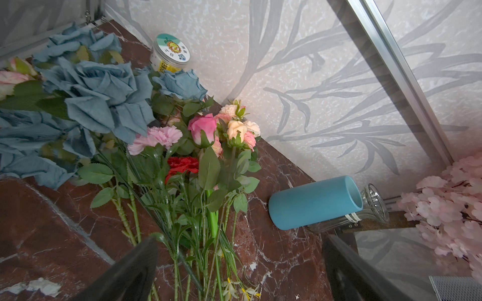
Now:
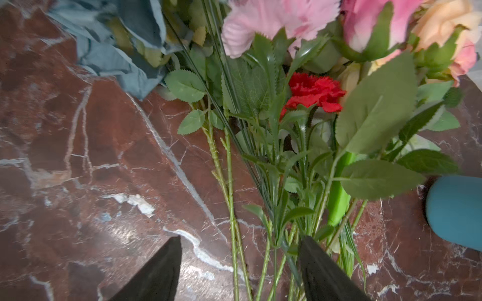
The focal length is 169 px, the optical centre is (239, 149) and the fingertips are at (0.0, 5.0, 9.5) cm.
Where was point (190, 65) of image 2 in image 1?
[101, 159]
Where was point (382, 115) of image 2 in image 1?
[212, 170]
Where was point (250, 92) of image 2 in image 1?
[146, 170]
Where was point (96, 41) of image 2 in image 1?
[22, 155]
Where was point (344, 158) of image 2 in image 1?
[205, 194]
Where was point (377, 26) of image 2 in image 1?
[201, 136]
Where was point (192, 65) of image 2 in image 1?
[103, 159]
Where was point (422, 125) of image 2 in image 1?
[240, 171]
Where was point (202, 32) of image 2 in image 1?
[111, 142]
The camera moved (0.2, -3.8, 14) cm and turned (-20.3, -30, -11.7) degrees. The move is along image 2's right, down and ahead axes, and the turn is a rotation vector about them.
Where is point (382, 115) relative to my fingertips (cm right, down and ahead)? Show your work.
In image 1: (212, 170)
Lens distortion: small
Without the rotation = (212, 170) rotated by (20.3, 30, 11.7) degrees = (307, 111)
Parallax in x = 307 - 382 = -75 px
Pixels from centre = 307 - 239 = 68 px
Depth = (focal length * move right - pixels from centre * move ahead) / parallax = (169 * 0.2 - 68 * 14) / (-75) = (33.8 - 952) / (-75) = -918.2 / (-75) = 12.2 cm
Right of the camera = (x - centre x) * depth / focal length = (382 - 239) * 12.2 / 169 = 10.3 cm
Down from the camera = (y - centre y) * depth / focal length = (115 - 149) * 12.2 / 169 = -2.5 cm
Offset = (right, down, depth) - fingertips = (10.3, -2.5, 12.2) - (0.0, 5.0, 9.5) = (10.3, -7.5, 2.7) cm
Between the fingers? no
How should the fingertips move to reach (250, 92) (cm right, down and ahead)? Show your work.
In image 1: (146, 170)
Lens distortion: small
Without the rotation = (146, 170) rotated by (20.3, 30, 11.7) degrees = (245, 100)
Parallax in y = 100 - 92 = 8 px, too small to triangulate
Estimated depth: about 13.6 cm
Right of the camera: about 0.8 cm
Down from the camera: about -4.3 cm
Offset = (right, down, depth) - fingertips = (0.8, -4.3, 13.6) - (0.0, 5.0, 9.5) = (0.8, -9.3, 4.1) cm
Between the fingers? no
